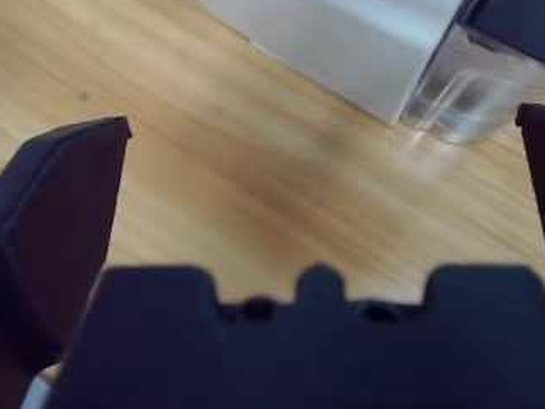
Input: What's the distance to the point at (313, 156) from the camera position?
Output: about 360 millimetres
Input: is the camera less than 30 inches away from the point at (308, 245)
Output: yep
